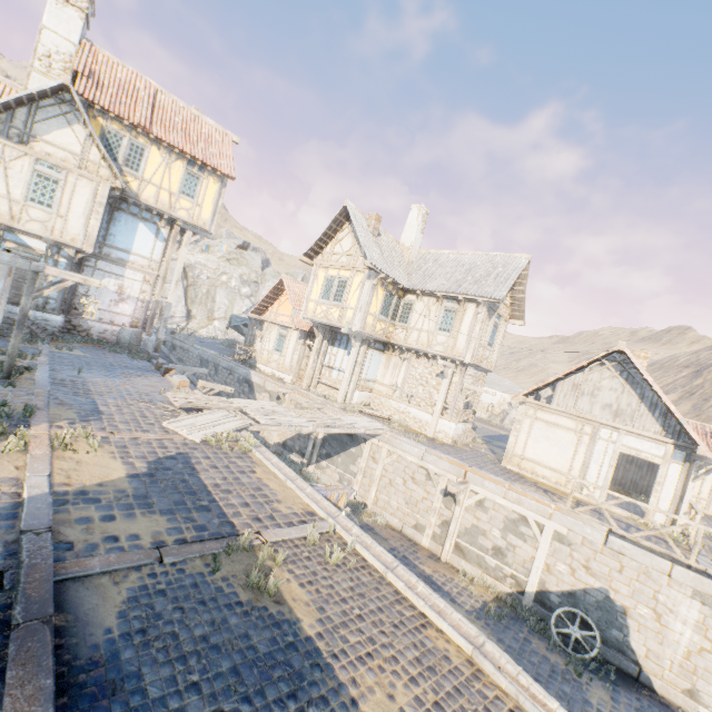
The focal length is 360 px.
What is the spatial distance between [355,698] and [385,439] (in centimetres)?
1179

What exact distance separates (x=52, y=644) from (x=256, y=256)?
61898 millimetres

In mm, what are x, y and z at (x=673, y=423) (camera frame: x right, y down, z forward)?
(11069, 2346, 12406)

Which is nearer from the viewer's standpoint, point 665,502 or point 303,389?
point 665,502

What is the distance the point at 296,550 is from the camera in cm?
537

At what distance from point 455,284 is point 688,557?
13.0 meters

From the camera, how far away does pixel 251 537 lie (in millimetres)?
5293

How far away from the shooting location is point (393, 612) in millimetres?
4637

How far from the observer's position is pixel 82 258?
52.7 ft

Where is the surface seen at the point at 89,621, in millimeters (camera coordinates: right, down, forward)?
(-2516, 2505, 3361)

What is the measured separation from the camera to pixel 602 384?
13836 millimetres

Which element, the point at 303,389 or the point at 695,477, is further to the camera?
the point at 303,389

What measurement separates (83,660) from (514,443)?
50.8 feet

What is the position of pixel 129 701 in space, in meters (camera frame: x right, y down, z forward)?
(-1.78, 2.72, 2.81)

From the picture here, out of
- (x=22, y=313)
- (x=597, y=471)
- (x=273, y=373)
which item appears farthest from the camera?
(x=273, y=373)

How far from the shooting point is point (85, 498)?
16.7 ft

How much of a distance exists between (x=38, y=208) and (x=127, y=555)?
1623cm

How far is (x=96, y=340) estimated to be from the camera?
16359 mm

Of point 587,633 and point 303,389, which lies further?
point 303,389

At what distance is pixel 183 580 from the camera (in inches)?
164

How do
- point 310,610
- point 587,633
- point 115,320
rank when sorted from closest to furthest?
point 310,610 → point 587,633 → point 115,320

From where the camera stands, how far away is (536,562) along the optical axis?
36.7ft

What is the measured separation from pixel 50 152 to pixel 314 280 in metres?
11.9
